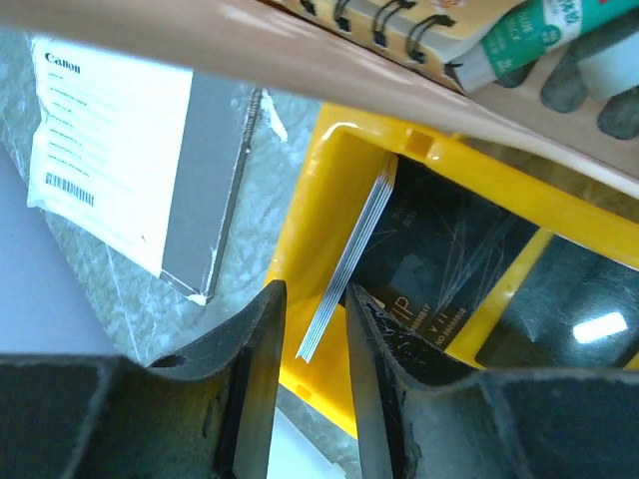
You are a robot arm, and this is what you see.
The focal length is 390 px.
Which one is farther, camera-wise: the white Canon booklet at (x=110, y=151) or the spot at (x=244, y=419)?
Options: the white Canon booklet at (x=110, y=151) | the spot at (x=244, y=419)
the white Canon booklet at (x=110, y=151)
Depth estimate for the spot at (x=104, y=183), please.
Options: 20.8cm | 14.8cm | 29.3cm | 41.3cm
29.3cm
Could you estimate how far the spot at (x=79, y=237) is from the camera?
Options: 35.1cm | 8.2cm | 3.9cm | 16.9cm
35.1cm
